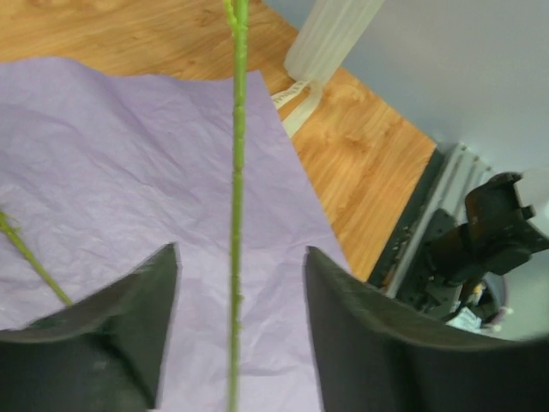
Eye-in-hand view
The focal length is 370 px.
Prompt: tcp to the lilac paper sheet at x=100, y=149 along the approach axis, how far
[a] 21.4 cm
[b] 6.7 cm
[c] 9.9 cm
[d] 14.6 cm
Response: a

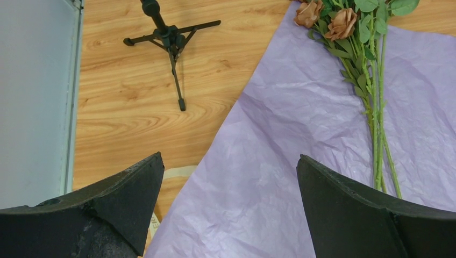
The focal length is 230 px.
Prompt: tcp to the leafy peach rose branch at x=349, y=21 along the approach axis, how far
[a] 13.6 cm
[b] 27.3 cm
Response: b

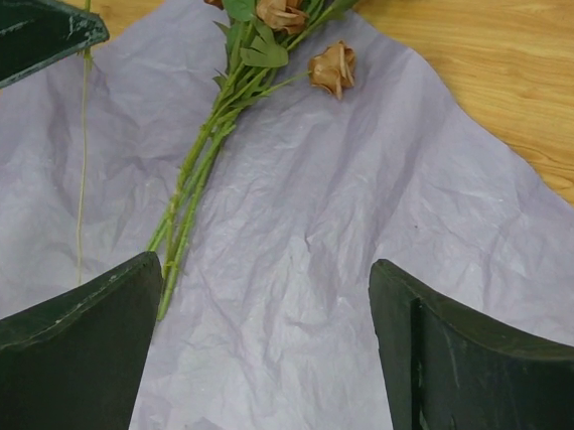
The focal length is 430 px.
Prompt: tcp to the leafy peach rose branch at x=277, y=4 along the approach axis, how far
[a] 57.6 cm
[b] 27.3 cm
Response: b

